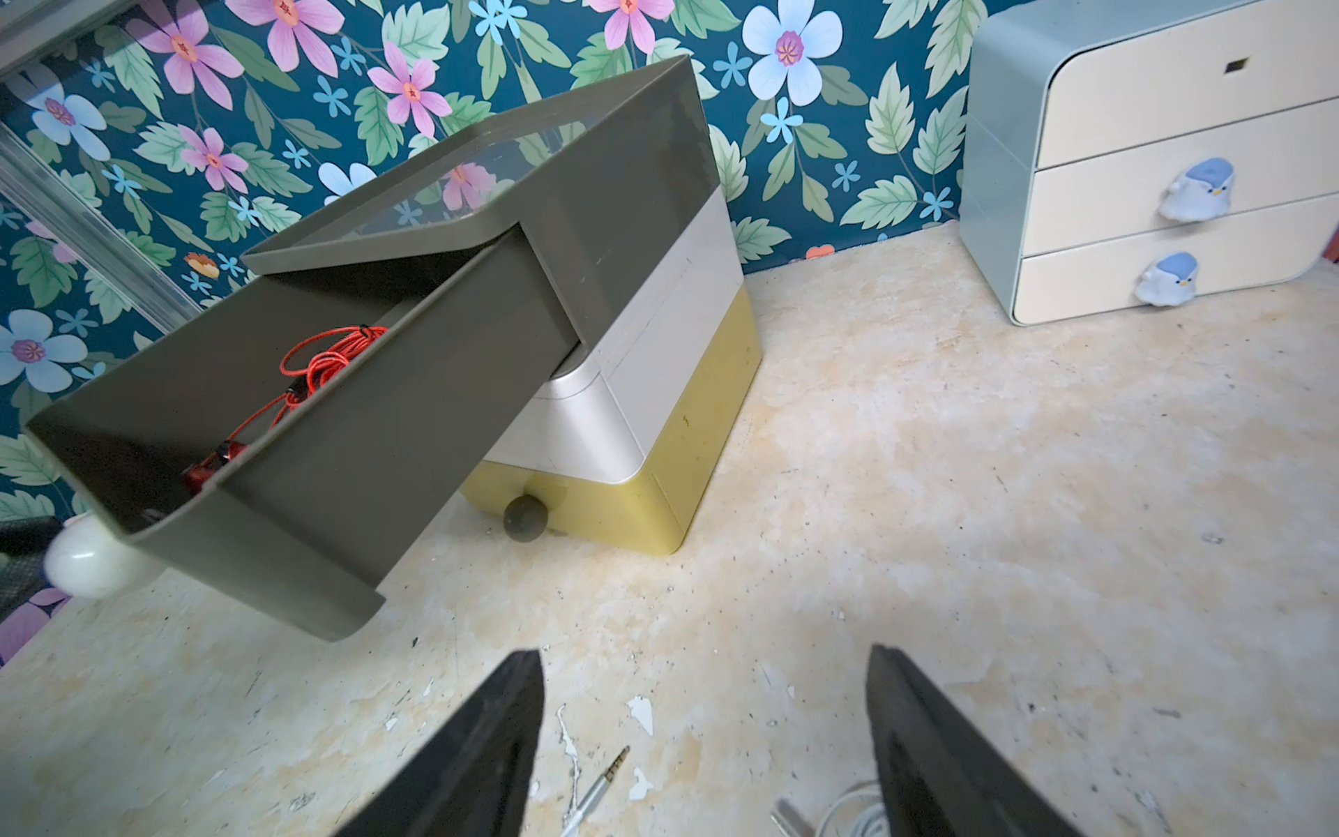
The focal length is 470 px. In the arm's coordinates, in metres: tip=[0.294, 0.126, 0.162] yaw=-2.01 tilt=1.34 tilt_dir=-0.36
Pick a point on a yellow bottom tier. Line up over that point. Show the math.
Yellow bottom tier: at (639, 513)
Spot straight below the gripper: below the picture
Gap right in the picture ≈ -0.067 m
Gap up in the picture ≈ 0.132 m
Picture right, in the arm's axes = (cos(yaw), sin(yaw)) = (cos(-2.01), sin(-2.01)) = (-0.425, -0.905)
Picture up, in the arm's axes = (-sin(yaw), cos(yaw)) = (0.905, -0.425)
Move = gap right × picture right + gap up × picture up = -0.067 × (-0.425, -0.905) + 0.132 × (0.905, -0.425) = (0.148, 0.005) m
Target = tip + move = (0.294, 0.126) + (0.148, 0.005) = (0.442, 0.131) m
Distance to move = √(0.148² + 0.005²) = 0.148 m
Lined up before moving (within 0.02 m)? 0.148 ≥ 0.02, so no
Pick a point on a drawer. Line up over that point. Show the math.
Drawer: at (1085, 271)
Spot straight below the gripper: below the picture
Gap right in the picture ≈ 0.239 m
Gap up in the picture ≈ 0.261 m
Picture right, in the arm's axes = (cos(yaw), sin(yaw)) = (cos(-2.01), sin(-2.01)) = (-0.425, -0.905)
Picture up, in the arm's axes = (-sin(yaw), cos(yaw)) = (0.905, -0.425)
Move = gap right × picture right + gap up × picture up = 0.239 × (-0.425, -0.905) + 0.261 × (0.905, -0.425) = (0.135, -0.327) m
Target = tip + move = (0.294, 0.126) + (0.135, -0.327) = (0.429, -0.201) m
Distance to move = √(0.135² + (-0.327)²) = 0.354 m
Lined up before moving (within 0.02 m)? 0.354 ≥ 0.02, so no
